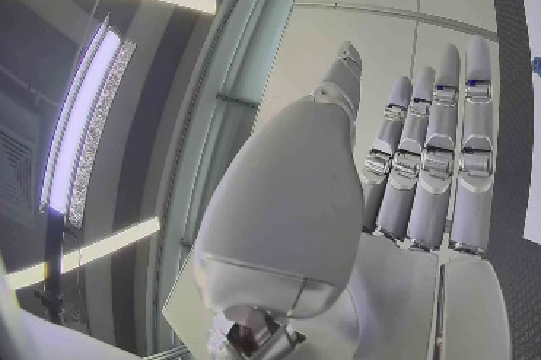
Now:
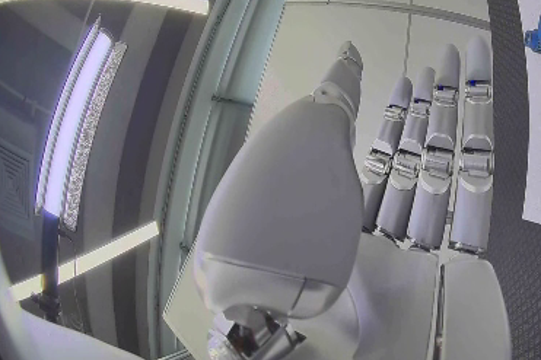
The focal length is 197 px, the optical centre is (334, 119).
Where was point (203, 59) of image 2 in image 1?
[209, 57]
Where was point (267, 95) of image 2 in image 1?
[273, 96]
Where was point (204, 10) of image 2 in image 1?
[211, 9]
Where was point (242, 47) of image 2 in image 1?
[248, 47]
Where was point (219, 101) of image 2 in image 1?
[223, 100]
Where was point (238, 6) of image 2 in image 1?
[245, 6]
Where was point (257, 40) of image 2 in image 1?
[263, 40]
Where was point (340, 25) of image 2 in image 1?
[347, 30]
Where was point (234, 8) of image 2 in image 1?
[241, 7]
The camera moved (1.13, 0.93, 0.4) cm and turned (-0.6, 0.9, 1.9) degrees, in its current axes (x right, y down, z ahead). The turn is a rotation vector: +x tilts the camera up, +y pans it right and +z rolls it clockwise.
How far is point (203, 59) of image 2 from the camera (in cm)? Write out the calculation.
Match in image 1: (209, 57)
Lens distortion: too large to triangulate
Estimated depth: about 146.4 cm
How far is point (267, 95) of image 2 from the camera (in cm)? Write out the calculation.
Match in image 1: (273, 96)
Lens distortion: small
Without the rotation = (273, 96) rotated by (0.6, -0.9, -1.9) degrees = (269, 96)
Disparity in x = 269 - 267 = 2 px, too small to triangulate
Estimated depth: about 110.8 cm
